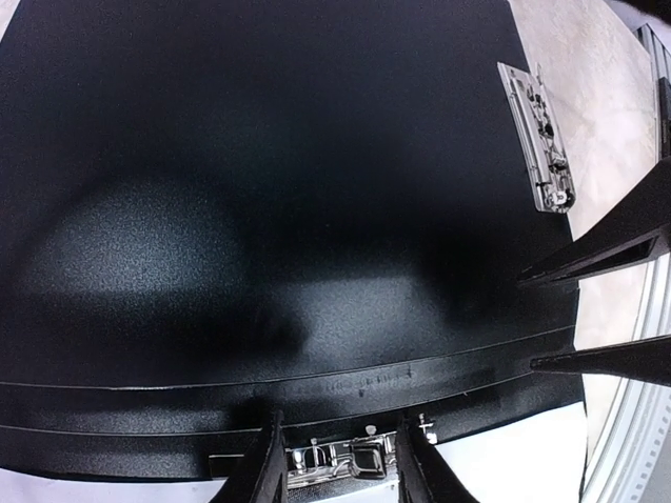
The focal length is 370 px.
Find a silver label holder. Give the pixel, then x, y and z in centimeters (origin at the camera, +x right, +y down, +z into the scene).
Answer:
[537, 136], at (11.8, -6.8, 18.9)

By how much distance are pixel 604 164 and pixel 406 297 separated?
201mm

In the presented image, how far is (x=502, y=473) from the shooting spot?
152 millimetres

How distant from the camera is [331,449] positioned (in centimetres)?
13.5

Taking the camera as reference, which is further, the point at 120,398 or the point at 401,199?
the point at 401,199

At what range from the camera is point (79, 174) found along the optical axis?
12.2 cm

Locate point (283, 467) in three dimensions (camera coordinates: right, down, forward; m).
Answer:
(-0.014, 0.058, 0.087)

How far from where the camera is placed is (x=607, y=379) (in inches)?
7.91

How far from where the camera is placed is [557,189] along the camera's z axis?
0.188 metres

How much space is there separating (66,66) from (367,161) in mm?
146

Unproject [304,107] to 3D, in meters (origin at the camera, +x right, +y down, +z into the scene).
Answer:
(-0.013, -0.062, 0.153)

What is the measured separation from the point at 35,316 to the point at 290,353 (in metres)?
0.105

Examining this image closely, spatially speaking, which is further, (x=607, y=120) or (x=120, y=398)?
(x=607, y=120)

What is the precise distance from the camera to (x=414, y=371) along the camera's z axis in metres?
0.152

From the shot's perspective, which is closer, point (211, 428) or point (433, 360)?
point (211, 428)

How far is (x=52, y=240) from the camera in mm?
117

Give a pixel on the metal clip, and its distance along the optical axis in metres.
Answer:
[346, 459], 0.135 metres

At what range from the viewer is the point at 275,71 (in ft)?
0.495

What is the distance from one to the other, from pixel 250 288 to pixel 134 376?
0.057 meters
